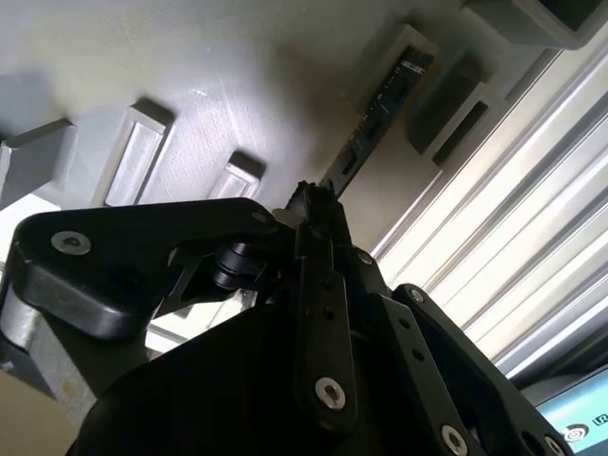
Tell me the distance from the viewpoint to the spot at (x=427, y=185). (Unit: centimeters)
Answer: 18.8 centimeters
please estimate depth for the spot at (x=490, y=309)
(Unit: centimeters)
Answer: 23.6 centimeters
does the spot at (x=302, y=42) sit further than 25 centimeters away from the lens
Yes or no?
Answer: no
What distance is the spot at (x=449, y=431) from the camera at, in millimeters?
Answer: 64 millimeters
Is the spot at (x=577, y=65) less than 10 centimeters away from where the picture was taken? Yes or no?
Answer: no
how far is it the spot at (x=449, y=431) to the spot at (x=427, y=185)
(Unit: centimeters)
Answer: 14.1 centimeters
